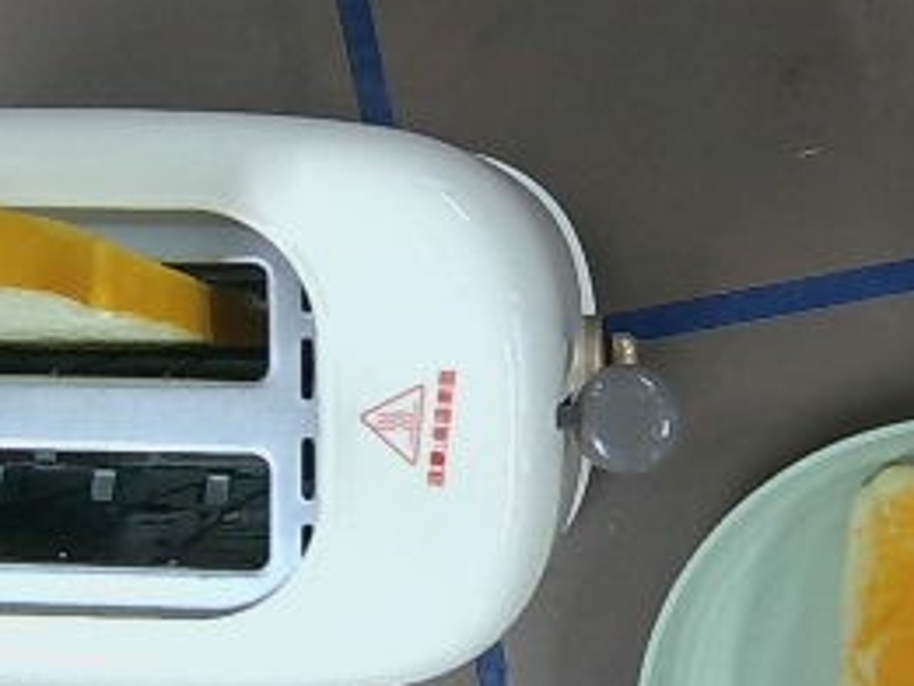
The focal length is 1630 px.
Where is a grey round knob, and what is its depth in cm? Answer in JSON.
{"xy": [625, 407], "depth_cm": 36.2}
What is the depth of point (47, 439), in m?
0.36
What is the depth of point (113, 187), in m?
0.35
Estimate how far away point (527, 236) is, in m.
0.36
